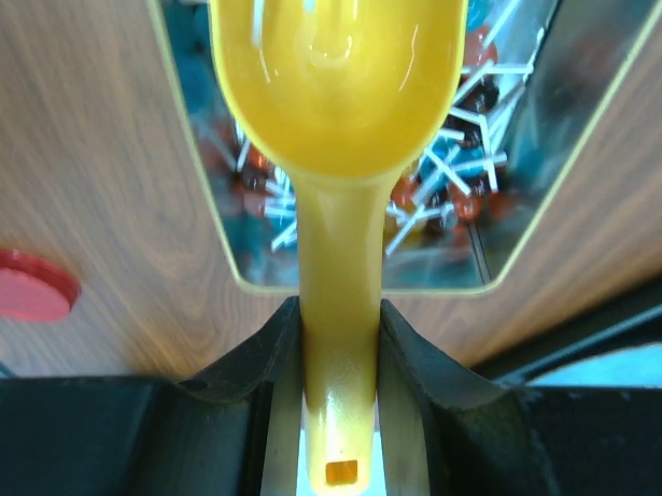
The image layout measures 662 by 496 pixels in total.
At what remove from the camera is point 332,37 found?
0.365 ft

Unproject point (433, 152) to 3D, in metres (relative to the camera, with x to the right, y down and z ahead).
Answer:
(0.045, -0.042, 0.184)

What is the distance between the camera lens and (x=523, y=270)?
261 millimetres

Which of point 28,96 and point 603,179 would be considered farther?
point 603,179

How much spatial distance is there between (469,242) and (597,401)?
0.652 feet

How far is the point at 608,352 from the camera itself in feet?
0.97

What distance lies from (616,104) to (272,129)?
148 mm

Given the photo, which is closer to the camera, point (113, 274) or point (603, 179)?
point (603, 179)

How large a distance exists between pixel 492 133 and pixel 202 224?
0.496 feet

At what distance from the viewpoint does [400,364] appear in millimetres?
86

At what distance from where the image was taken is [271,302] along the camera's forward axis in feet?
0.96

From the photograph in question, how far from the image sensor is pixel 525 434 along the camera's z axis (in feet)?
0.11

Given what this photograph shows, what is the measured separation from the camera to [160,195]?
0.698ft

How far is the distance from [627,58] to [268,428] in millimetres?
178

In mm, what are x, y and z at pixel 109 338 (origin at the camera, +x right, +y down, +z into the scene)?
(-175, 71, 336)

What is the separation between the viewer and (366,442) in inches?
5.25

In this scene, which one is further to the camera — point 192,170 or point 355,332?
point 192,170
